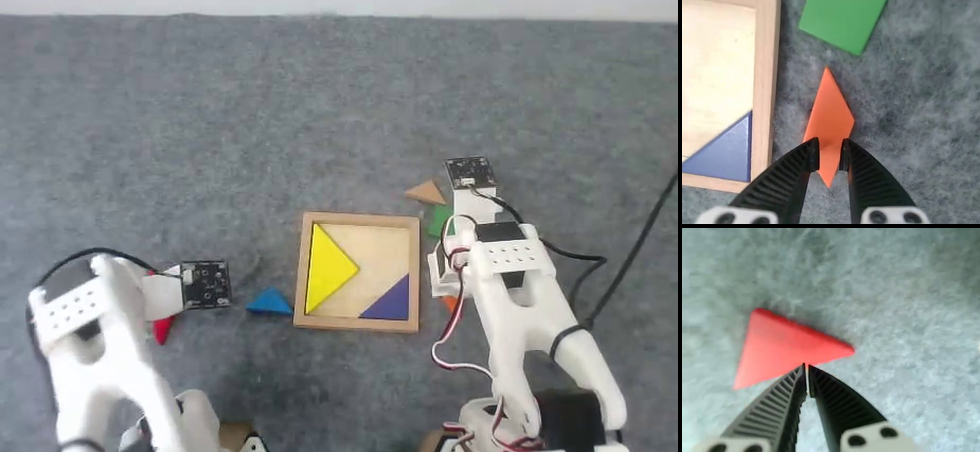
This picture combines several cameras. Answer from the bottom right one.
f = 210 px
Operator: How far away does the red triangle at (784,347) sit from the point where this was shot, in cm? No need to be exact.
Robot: 14
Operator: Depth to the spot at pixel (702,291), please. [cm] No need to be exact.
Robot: 13
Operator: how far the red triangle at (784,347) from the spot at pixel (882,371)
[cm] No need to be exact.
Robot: 7
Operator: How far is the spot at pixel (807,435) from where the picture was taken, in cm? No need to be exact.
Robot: 18
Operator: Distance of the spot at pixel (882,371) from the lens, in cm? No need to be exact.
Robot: 15
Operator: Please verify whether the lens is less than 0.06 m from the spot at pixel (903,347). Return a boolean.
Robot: false
